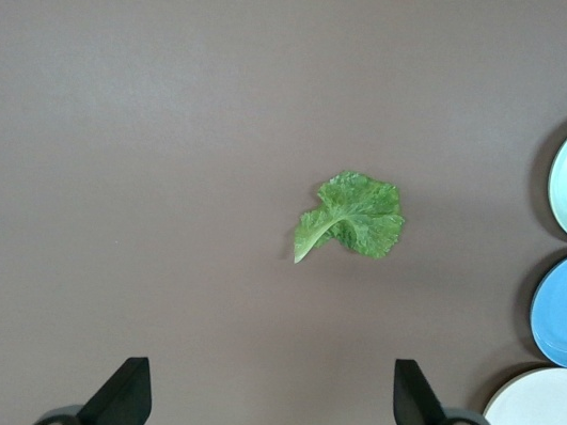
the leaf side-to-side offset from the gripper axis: right: 92 millimeters
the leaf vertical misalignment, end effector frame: up: 43 millimeters
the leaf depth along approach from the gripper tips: 423 millimeters
